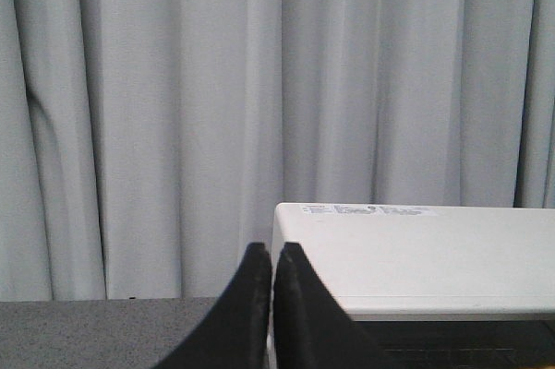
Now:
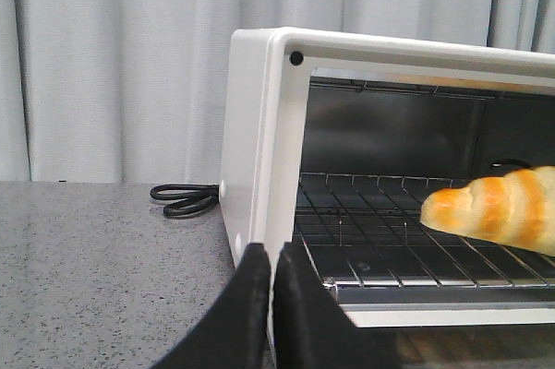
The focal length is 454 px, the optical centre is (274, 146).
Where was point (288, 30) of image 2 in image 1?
hidden
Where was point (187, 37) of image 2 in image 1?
[237, 171]
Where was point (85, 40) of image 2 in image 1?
[151, 184]
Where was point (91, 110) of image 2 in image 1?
[156, 239]
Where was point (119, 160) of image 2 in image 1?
[179, 278]
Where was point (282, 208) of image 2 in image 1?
out of view
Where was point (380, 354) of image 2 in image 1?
on the gripper
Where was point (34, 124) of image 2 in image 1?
[110, 253]
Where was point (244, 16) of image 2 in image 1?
[286, 147]
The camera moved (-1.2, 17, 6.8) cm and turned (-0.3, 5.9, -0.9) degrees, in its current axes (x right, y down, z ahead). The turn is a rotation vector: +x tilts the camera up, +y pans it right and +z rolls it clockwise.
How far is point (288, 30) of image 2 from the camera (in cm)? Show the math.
Same point in image 1: hidden, so can't triangulate
Estimated depth ≈ 24.4 cm
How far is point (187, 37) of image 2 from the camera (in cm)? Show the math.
Same point in image 1: (237, 171)
Lens distortion: small
With the camera's turn undone = (237, 171) rotated by (0.3, -5.9, 0.9) degrees = (189, 168)
Shift in y = 168 - 37 = 131 px
Pixels from centre = 168 - 146 = 22 px
Depth = (focal length × move down - pixels from centre × move ahead) / shift = (454 × 17 - 22 × 6.8) / 131 = (7718 - 149.6) / 131 = 7568.4 / 131 = 57.8 cm
